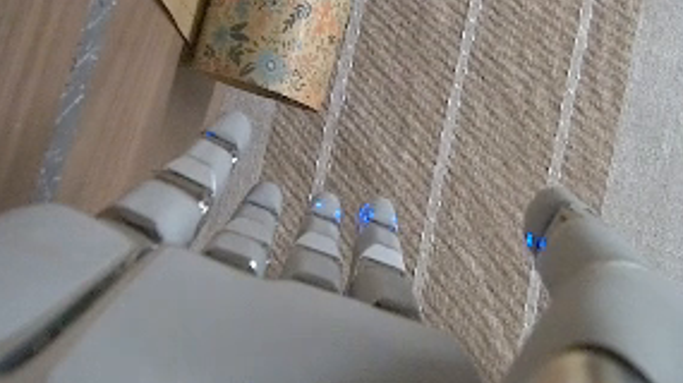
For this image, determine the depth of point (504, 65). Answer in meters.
0.500 m.
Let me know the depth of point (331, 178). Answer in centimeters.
49.8 cm.
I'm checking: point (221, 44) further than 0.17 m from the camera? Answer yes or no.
Yes.
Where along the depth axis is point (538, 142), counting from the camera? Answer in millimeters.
500 mm.
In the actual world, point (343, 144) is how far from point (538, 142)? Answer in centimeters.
18.7 cm.
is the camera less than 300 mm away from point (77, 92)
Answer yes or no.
Yes.
